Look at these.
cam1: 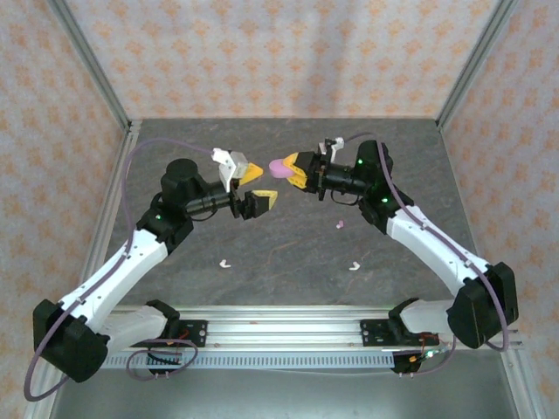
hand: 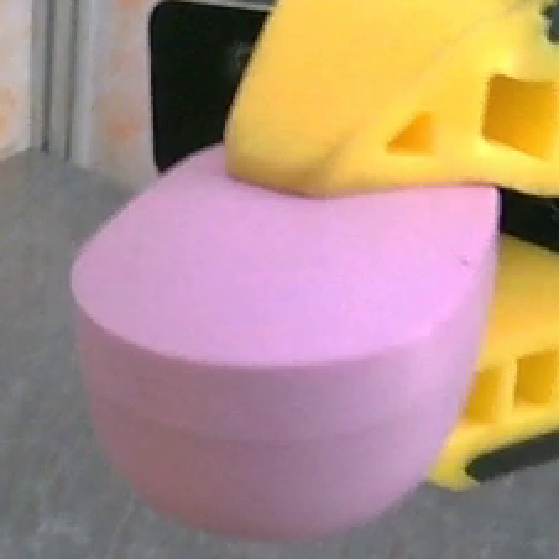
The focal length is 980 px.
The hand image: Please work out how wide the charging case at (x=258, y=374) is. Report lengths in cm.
3.9 cm
